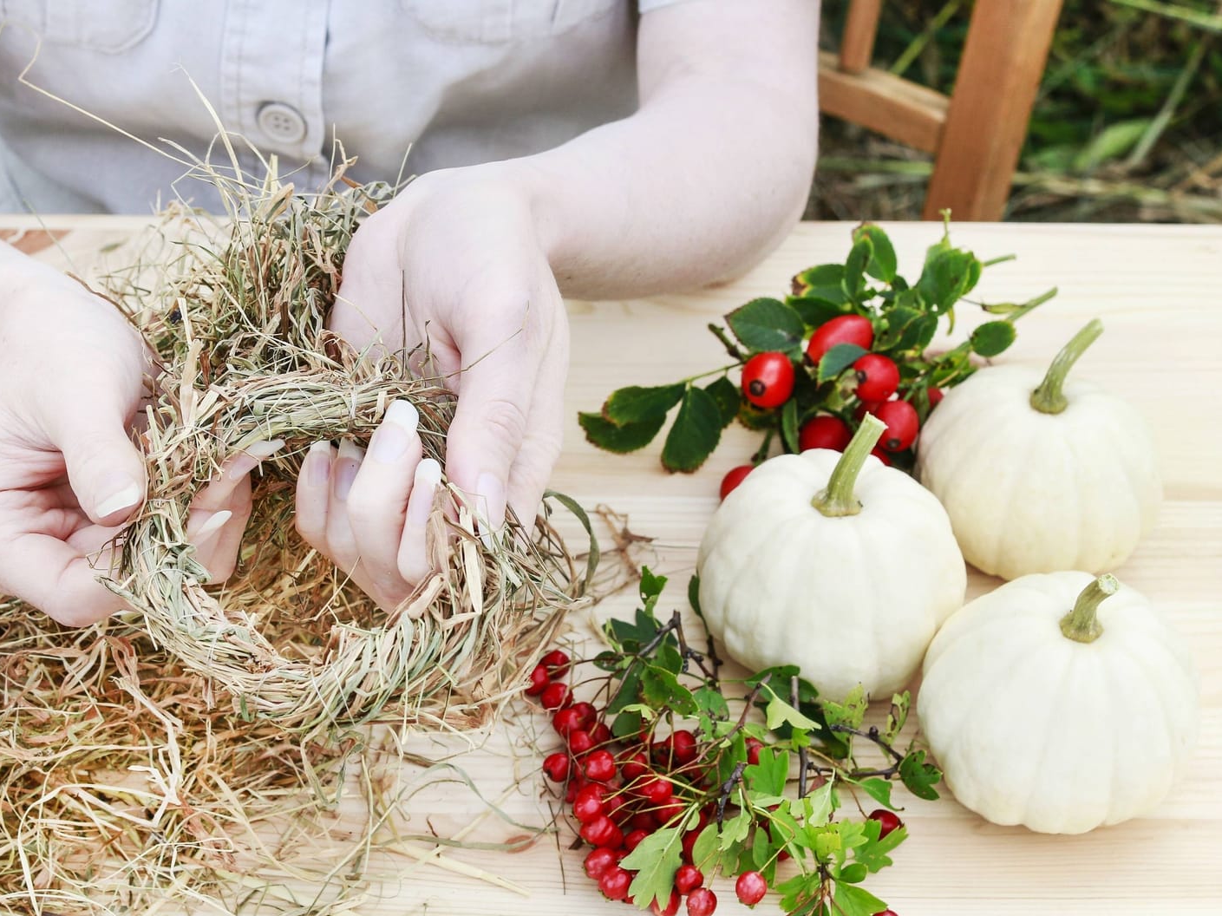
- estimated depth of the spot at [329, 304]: 58 centimeters
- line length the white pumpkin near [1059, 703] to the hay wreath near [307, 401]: 25 centimeters
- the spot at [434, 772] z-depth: 55 centimeters
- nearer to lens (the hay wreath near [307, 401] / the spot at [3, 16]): The hay wreath near [307, 401]
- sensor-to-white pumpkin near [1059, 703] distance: 50 centimeters
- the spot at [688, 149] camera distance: 65 centimeters
